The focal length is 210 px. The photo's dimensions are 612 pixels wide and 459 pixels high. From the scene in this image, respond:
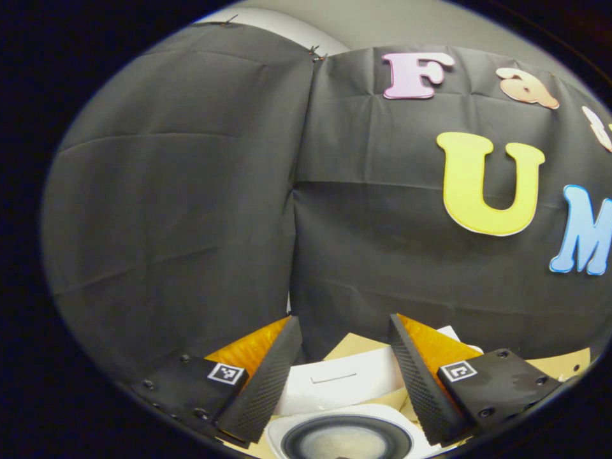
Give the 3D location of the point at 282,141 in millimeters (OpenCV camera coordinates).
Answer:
(-99, -369, 694)

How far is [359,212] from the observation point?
2.120 ft

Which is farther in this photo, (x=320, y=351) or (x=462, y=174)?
(x=320, y=351)

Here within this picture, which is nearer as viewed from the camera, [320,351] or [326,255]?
[326,255]

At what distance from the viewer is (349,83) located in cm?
62.7

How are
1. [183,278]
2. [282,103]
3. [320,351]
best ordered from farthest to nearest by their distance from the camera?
[320,351], [282,103], [183,278]

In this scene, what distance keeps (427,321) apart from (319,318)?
1.480 ft

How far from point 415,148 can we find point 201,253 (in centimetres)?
76.1

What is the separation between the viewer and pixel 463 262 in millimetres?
452

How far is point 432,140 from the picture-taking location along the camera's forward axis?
477 millimetres

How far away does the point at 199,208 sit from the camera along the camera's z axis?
1.833 feet

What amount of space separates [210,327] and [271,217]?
0.522m

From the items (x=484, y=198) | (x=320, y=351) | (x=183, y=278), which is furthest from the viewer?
(x=320, y=351)

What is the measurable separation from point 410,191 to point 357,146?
0.838ft

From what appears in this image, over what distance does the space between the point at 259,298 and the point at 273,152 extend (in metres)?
0.613

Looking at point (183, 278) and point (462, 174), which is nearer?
point (462, 174)

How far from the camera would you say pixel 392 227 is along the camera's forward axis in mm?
583

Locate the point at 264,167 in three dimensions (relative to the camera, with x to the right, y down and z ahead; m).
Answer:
(-0.150, -0.241, 0.673)

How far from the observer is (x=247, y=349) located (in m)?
0.097

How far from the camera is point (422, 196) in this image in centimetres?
51.9

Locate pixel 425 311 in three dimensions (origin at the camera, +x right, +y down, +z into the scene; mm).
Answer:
(380, 310, 529)

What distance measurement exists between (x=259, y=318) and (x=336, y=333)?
0.329 metres

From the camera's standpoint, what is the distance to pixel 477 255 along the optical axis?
425mm
